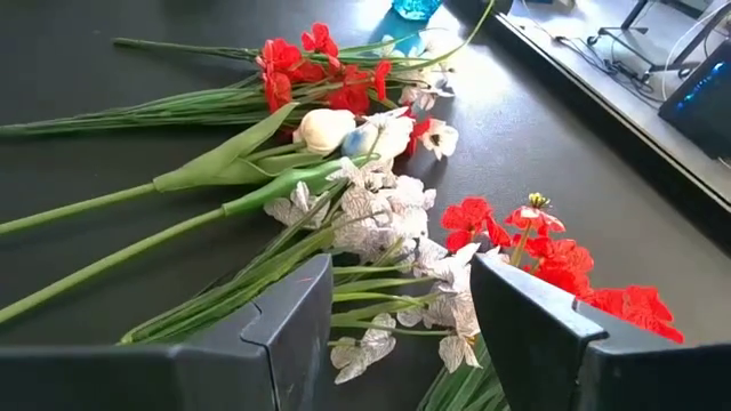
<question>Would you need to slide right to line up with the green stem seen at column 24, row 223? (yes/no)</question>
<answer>No</answer>
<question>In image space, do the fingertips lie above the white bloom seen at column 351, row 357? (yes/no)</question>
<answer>Yes</answer>
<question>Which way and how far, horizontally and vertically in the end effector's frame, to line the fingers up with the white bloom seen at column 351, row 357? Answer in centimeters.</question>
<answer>Left 2.1 cm, down 7.3 cm</answer>
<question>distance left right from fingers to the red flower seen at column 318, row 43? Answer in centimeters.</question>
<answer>Left 5.4 cm</answer>
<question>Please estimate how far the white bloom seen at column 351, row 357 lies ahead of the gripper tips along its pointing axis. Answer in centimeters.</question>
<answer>About 4.3 cm</answer>
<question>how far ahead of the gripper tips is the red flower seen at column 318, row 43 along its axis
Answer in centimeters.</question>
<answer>About 21.7 cm</answer>
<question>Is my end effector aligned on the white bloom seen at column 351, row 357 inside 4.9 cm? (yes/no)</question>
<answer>No</answer>
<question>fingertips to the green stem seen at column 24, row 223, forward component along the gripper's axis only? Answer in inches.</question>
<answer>About 2.8 in</answer>
